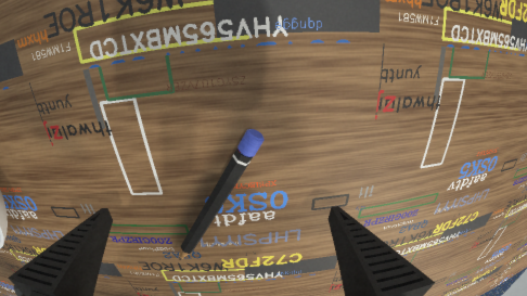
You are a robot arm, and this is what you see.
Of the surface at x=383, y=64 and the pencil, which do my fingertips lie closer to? The pencil
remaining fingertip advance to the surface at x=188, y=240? 1.6 cm
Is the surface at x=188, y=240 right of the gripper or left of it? Left
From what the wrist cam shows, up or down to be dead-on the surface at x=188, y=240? Down
